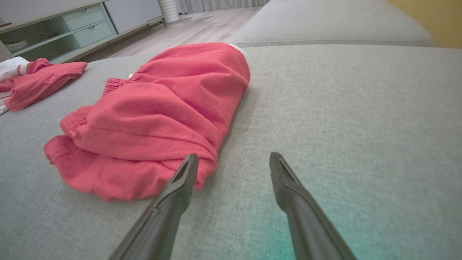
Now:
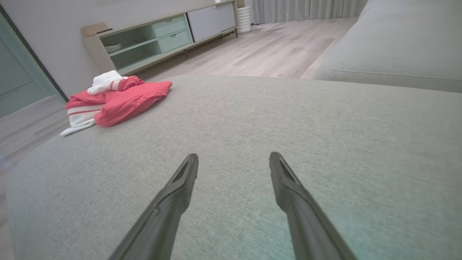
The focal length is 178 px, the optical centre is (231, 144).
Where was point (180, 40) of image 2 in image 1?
[100, 32]
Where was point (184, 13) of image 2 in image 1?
[101, 2]
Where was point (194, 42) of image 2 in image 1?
[118, 34]
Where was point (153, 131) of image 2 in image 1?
[69, 101]
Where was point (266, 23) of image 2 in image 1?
[195, 12]
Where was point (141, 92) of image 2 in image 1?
[53, 71]
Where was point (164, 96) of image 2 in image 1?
[79, 74]
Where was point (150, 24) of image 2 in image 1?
[60, 16]
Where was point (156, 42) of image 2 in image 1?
[71, 35]
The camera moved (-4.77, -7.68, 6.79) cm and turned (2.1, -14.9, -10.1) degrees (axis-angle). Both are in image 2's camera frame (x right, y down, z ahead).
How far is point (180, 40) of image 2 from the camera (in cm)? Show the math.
Same point in image 1: (100, 32)
Lens distortion: small
Without the rotation = (100, 32) rotated by (-2.1, 14.9, 10.1) degrees = (180, 39)
Disparity in y = 39 - 40 = -1 px, too small to triangulate
Estimated depth ≈ 201.7 cm
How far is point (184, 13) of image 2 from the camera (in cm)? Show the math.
Same point in image 1: (101, 2)
Lens distortion: too large to triangulate
Estimated depth ≈ 195.3 cm
